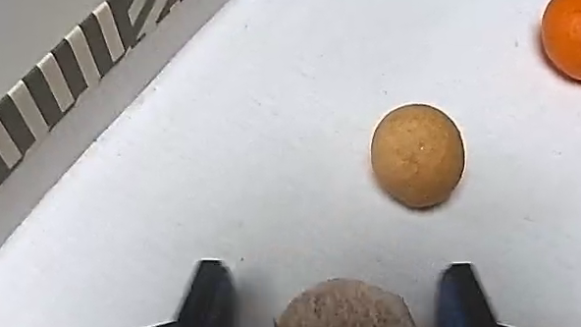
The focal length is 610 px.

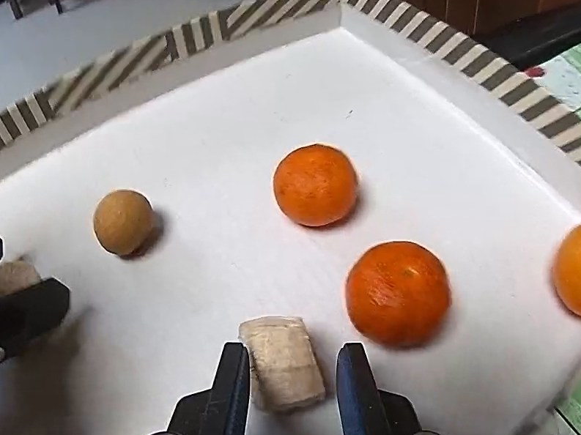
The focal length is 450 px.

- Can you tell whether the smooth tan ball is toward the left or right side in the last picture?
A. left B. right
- A
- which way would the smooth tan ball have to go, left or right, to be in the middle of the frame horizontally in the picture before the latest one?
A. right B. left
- B
